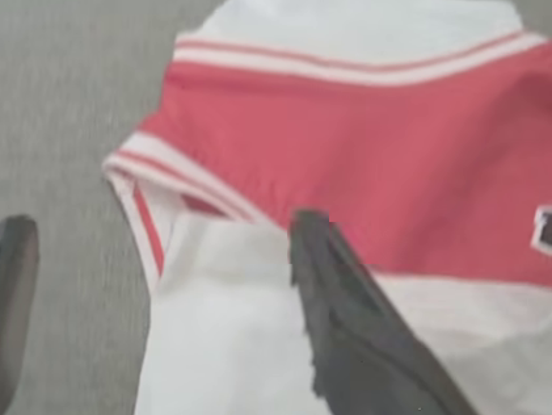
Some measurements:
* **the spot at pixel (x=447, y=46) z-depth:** 306 mm
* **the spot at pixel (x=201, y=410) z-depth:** 174 mm
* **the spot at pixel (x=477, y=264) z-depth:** 228 mm
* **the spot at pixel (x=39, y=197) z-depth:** 213 mm
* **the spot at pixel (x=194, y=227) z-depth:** 203 mm
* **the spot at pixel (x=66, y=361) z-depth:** 180 mm
